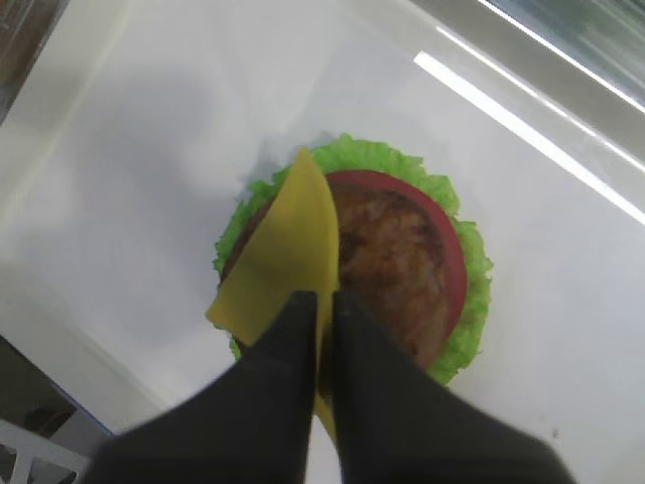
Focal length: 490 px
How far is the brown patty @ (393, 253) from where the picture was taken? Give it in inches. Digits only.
7.2
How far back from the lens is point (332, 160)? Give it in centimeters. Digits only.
20.5
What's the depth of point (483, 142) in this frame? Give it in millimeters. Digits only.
216
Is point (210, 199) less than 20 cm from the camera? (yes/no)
No
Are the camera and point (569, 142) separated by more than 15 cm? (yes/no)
Yes
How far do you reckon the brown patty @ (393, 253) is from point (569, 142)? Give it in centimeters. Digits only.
9.4
